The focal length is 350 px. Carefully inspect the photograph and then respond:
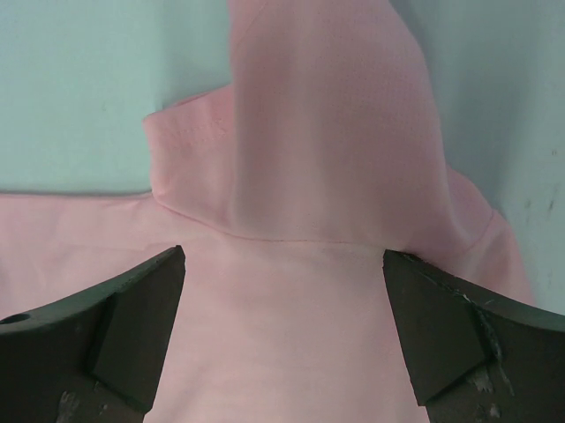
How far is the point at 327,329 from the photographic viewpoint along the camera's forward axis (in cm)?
18.2

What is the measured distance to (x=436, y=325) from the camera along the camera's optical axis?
96mm

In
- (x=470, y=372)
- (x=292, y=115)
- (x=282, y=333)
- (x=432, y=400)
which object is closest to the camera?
(x=470, y=372)

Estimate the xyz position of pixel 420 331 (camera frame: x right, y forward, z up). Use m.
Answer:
(0.043, 0.107, -0.039)

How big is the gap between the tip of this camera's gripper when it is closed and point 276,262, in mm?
34

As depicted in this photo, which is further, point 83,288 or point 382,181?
point 83,288

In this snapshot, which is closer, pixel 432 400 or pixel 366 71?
pixel 432 400

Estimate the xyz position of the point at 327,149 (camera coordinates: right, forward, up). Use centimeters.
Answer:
(1.8, 14.1, 2.4)

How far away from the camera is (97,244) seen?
0.772 feet

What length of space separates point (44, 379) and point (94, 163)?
181mm

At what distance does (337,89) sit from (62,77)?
0.575 ft

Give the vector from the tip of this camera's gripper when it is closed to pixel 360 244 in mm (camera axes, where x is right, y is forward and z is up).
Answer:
(37, 9, 0)

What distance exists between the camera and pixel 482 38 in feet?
0.385

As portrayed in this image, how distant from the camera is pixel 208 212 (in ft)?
0.608

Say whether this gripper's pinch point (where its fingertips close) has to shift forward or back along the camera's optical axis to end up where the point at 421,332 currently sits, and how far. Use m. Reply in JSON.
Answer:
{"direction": "back", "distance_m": 0.042}

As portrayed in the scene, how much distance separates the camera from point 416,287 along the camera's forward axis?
0.111m

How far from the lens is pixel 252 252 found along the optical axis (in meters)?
0.186

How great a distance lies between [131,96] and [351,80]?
12.5 centimetres

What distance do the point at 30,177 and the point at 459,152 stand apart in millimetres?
280

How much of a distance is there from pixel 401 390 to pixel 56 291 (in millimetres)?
272

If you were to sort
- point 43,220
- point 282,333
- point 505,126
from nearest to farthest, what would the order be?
point 505,126
point 282,333
point 43,220

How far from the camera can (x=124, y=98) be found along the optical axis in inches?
7.54

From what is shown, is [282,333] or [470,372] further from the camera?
[282,333]

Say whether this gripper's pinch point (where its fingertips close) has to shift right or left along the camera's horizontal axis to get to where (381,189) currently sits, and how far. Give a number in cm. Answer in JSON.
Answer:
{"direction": "right", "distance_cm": 4.0}

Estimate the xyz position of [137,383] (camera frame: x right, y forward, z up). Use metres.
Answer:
(-0.043, 0.101, -0.053)

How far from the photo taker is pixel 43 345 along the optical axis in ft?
0.206

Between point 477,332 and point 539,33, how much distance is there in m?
0.100
